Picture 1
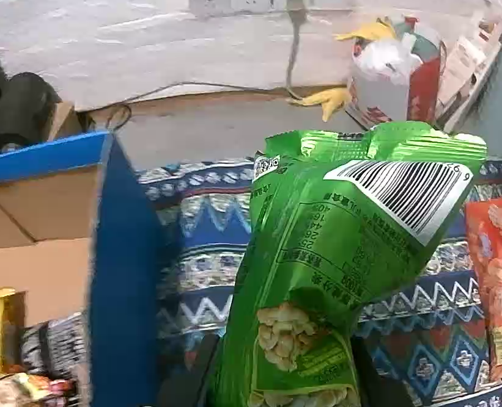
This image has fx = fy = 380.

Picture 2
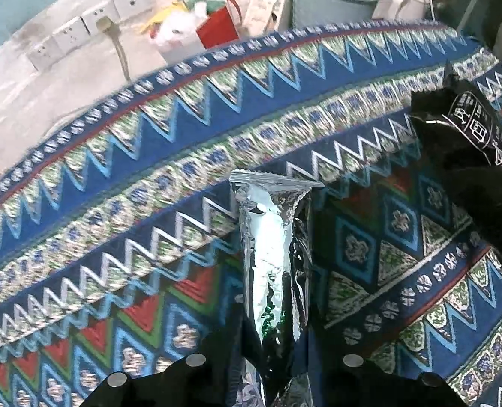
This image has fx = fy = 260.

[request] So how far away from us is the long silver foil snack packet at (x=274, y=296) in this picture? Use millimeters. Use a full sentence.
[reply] The range from the camera to the long silver foil snack packet at (x=274, y=296) is 89 millimeters.
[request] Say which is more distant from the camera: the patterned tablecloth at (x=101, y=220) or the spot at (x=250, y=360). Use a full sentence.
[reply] Of the patterned tablecloth at (x=101, y=220) and the spot at (x=250, y=360), the one sitting further away is the patterned tablecloth at (x=101, y=220).
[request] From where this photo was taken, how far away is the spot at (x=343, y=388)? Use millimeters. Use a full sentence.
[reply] In this image, the depth of the spot at (x=343, y=388) is roughly 57 millimeters.
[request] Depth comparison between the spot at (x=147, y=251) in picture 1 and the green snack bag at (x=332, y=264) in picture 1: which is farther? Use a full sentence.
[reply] When the spot at (x=147, y=251) in picture 1 and the green snack bag at (x=332, y=264) in picture 1 are compared by camera distance, the farther is the spot at (x=147, y=251) in picture 1.
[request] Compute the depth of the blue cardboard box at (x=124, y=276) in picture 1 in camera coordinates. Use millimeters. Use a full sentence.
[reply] The image puts the blue cardboard box at (x=124, y=276) in picture 1 at a depth of 194 millimeters.
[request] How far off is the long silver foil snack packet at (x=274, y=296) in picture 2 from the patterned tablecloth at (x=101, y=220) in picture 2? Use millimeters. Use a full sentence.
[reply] The direct distance between the patterned tablecloth at (x=101, y=220) in picture 2 and the long silver foil snack packet at (x=274, y=296) in picture 2 works out to 115 millimeters.
